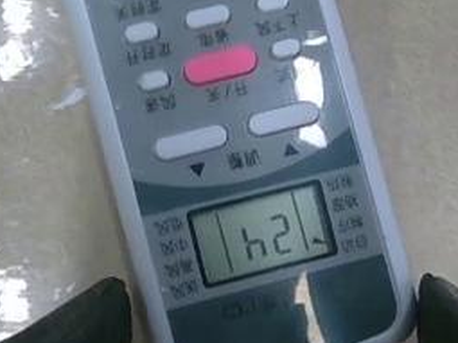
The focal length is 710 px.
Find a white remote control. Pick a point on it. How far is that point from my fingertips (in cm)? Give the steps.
Where the fingertips would meet: at (269, 291), depth ≈ 14.9 cm
White remote control: at (252, 194), depth ≈ 13.9 cm
Forward = object depth − fingertip depth = 13.9 − 14.9 = -1.0 cm
Right of the fingertips ≈ -0.3 cm
Down from the fingertips ≈ -2.0 cm
Straight-line distance = √(forward² + right² + down²) = √((-1.0)² + (-0.3)² + (-2.0)²) = 2.3 cm
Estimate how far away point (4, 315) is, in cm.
15.0
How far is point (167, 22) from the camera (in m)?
0.139
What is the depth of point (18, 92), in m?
0.153
